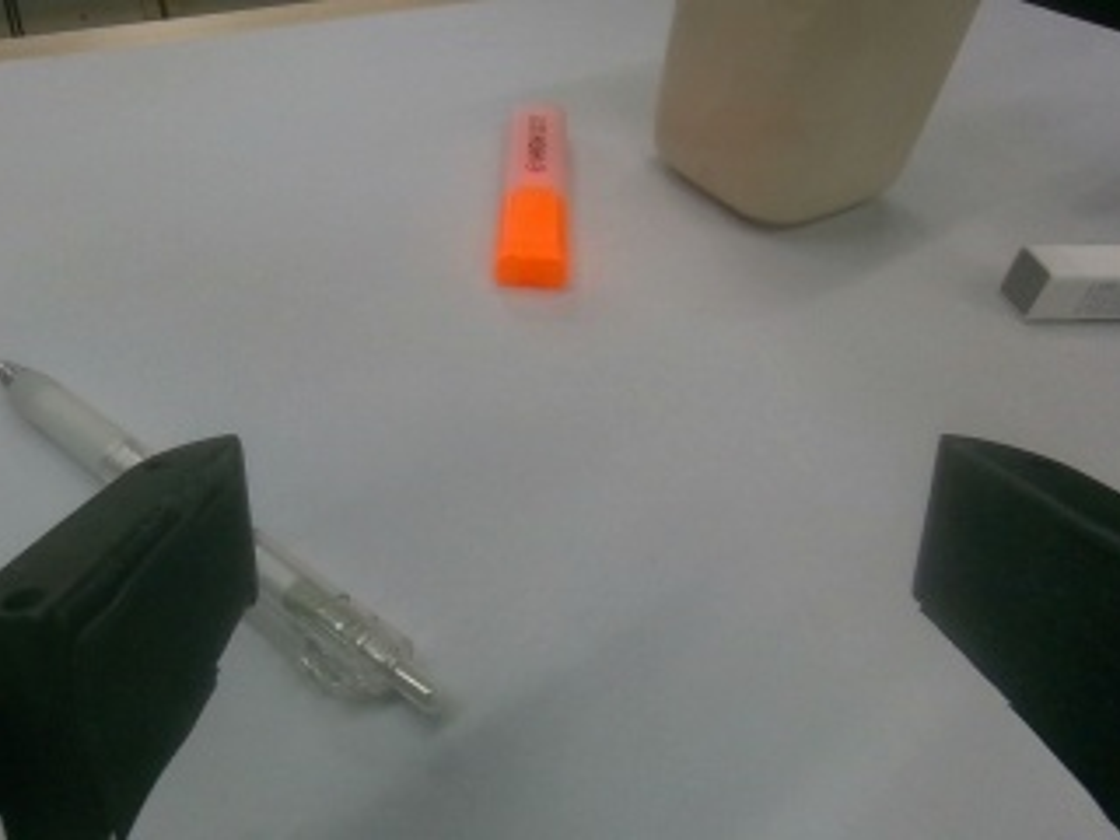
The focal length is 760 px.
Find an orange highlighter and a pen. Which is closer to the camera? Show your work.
Orange highlighter: at (533, 201), depth ≈ 26.0 cm
Pen: at (355, 652), depth ≈ 15.3 cm
Compare the depths: 15.3 < 26.0
Closer to the camera: pen
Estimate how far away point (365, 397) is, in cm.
20.7
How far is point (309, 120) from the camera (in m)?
0.324
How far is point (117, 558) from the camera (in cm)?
6.7
